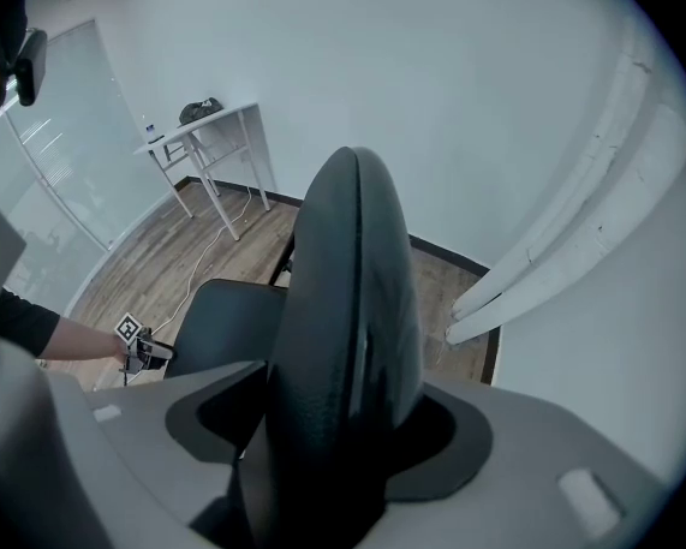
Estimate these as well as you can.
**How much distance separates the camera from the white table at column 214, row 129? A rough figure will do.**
0.97 m

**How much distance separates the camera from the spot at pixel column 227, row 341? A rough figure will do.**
0.39 m

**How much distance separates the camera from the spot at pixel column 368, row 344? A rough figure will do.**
0.06 m

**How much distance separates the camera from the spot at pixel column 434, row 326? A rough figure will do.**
0.87 m

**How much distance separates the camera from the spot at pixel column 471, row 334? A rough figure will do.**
0.69 m

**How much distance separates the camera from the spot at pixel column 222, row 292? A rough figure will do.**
0.47 m

